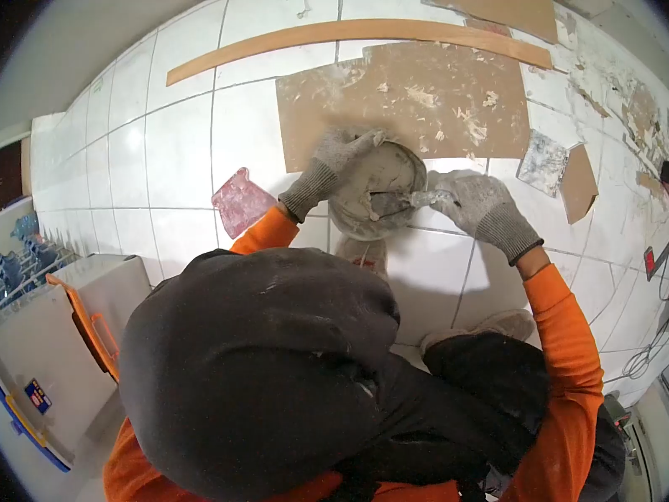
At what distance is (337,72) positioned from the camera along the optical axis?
0.401 metres

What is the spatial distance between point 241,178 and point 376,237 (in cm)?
32.6

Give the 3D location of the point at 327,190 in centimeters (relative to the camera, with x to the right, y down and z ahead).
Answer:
(-0.9, -8.1, 34.2)

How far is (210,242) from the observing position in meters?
0.630

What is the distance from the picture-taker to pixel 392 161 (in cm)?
41.9

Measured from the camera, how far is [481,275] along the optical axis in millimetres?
486

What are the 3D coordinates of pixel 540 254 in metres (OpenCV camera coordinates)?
(0.283, 0.002, 0.270)

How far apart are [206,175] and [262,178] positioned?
17.2 cm

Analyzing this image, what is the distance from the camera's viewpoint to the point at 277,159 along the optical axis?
496 millimetres

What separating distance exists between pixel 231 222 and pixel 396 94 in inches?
18.07

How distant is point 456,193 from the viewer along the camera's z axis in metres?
0.344

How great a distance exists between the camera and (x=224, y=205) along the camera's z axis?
575mm

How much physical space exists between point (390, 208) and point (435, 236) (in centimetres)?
11.2

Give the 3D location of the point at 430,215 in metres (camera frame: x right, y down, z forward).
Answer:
(0.183, -0.070, 0.466)

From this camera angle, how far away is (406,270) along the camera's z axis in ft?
1.696

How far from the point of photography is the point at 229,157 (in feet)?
1.728

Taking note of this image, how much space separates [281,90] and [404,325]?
0.582 meters
